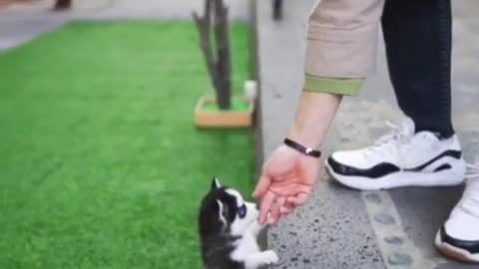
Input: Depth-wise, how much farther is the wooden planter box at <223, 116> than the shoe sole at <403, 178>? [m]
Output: 1.14 meters.
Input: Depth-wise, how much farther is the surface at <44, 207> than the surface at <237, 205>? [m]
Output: 0.68 meters.
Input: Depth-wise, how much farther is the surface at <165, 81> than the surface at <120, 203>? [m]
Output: 1.33 meters.
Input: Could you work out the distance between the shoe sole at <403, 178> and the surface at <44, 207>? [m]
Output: My estimate is 0.91 meters.
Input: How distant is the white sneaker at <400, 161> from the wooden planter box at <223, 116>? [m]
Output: roughly 1.22 meters
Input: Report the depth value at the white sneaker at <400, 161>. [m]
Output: I'd estimate 2.30 meters.
